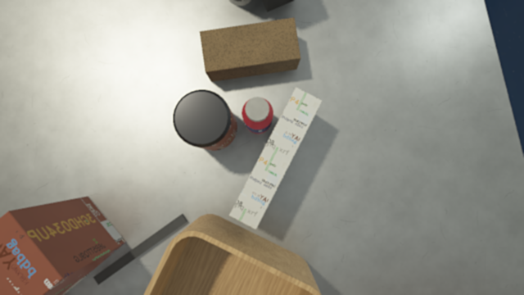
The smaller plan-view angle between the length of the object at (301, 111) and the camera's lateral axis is 62°.
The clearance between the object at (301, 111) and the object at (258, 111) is 0.9 cm.
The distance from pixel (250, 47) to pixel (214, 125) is 13.8 cm.
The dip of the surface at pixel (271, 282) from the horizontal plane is 0°.
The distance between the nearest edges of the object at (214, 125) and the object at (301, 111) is 5.0 cm.
